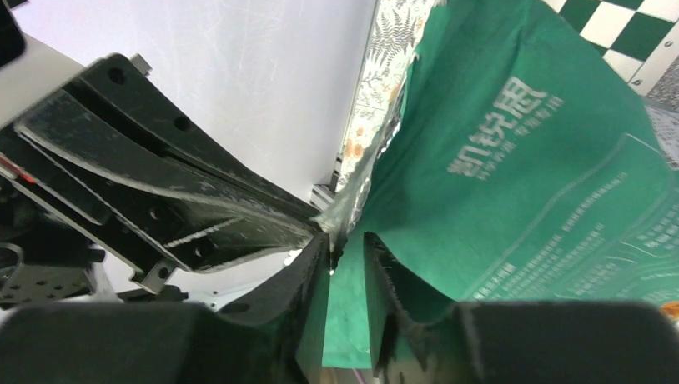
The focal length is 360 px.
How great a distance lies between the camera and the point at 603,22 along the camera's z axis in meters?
0.365

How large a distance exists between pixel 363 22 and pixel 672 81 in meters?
0.570

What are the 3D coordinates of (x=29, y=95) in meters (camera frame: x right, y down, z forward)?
(-0.129, -0.040, 0.153)

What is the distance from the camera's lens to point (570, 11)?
1.288 ft

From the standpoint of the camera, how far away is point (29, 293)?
0.813ft

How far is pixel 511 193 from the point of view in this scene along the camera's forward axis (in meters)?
0.149

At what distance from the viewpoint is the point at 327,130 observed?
32.64 inches

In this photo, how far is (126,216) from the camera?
0.534ft

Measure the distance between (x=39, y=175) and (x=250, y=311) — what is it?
128 millimetres

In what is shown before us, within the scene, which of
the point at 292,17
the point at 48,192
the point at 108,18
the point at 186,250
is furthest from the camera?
the point at 292,17

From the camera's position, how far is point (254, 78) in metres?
0.699

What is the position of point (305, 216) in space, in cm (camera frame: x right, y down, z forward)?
(-1.4, 1.1, 15.4)

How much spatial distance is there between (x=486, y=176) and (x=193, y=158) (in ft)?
0.407

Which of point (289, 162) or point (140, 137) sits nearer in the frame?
point (140, 137)

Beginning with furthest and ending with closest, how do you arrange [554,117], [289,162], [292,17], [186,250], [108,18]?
[289,162], [292,17], [108,18], [186,250], [554,117]

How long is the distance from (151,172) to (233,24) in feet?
1.914

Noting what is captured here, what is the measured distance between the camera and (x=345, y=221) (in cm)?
14.2

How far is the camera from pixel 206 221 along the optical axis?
0.558ft

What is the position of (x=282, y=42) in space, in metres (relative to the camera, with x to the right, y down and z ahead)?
(-0.110, -0.289, 0.698)

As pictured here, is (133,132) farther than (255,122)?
No

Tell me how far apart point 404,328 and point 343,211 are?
0.078 metres

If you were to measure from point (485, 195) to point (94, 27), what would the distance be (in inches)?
25.02

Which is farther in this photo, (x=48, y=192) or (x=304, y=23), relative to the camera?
(x=304, y=23)
